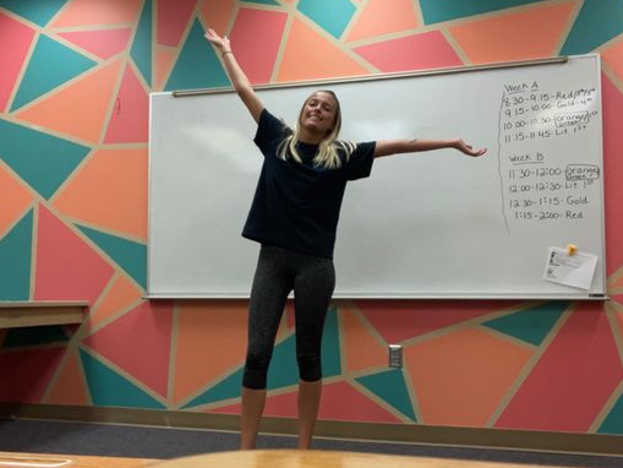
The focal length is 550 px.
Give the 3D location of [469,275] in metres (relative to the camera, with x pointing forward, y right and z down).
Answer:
(2.56, 0.71, 0.19)

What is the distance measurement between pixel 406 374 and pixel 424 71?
1.41m

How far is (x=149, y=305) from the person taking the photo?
110 inches

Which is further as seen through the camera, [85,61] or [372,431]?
[85,61]

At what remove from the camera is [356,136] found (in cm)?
271

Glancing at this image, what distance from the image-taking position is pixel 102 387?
2800 millimetres

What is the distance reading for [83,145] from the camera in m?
2.97

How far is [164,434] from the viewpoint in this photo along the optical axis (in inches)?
101

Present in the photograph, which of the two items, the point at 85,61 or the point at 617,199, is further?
the point at 85,61

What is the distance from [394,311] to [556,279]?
71 cm

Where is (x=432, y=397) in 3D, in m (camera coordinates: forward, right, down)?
(2.53, 0.55, 0.75)

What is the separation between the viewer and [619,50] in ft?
8.39

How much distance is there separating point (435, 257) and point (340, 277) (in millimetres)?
442

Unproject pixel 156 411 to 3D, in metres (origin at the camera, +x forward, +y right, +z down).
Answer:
(2.73, -0.79, 0.90)

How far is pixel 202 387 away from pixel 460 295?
1319 mm

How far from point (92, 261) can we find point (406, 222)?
1653mm

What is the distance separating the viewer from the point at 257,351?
1920 mm

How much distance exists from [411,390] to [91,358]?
65.1 inches

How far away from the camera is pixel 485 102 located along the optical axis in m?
2.62

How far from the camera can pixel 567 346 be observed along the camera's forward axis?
2.46 meters
